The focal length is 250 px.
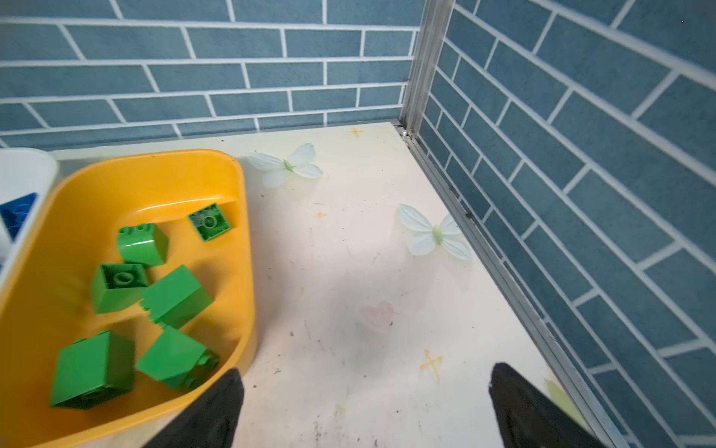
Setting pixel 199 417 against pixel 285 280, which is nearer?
pixel 199 417

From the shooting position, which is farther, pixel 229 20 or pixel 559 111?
pixel 229 20

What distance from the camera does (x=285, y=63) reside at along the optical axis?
0.40 meters

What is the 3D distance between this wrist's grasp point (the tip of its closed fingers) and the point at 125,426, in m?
0.16

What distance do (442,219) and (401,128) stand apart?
247mm

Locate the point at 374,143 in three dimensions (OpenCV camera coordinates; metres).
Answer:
(0.020, -0.150, 0.451)

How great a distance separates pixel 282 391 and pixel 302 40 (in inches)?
17.21

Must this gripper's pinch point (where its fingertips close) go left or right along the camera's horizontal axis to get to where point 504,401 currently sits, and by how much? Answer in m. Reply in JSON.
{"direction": "right", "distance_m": 0.048}

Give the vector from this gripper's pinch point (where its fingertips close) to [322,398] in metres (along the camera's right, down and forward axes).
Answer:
(-0.036, 0.085, 0.128)

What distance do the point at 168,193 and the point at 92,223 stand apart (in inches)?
2.82

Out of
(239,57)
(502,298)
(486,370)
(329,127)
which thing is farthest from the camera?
(329,127)

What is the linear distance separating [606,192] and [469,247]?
0.474ft

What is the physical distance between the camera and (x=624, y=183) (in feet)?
0.75

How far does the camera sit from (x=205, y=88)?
390 millimetres

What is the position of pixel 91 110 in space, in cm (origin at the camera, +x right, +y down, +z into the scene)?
(-39.4, -16.7, 36.4)

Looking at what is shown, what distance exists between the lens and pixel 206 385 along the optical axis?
16.0 centimetres

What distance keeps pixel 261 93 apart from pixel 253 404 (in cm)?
41.9

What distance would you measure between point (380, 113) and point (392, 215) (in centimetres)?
27.1

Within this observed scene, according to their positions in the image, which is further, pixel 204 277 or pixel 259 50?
pixel 259 50

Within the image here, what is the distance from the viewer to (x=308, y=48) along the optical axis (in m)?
0.40

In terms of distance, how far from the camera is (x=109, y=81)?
0.35 meters

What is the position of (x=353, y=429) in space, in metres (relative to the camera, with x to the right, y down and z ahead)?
(-0.009, 0.154, 0.213)

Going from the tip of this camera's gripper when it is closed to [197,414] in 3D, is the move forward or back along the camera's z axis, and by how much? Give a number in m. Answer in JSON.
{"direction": "back", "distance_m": 0.024}

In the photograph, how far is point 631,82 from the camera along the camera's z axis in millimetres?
214

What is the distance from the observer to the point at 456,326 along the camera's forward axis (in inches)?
10.87

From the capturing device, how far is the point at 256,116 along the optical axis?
0.45 metres

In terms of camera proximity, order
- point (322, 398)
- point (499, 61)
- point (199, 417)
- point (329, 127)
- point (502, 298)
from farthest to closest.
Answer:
point (329, 127), point (499, 61), point (502, 298), point (322, 398), point (199, 417)
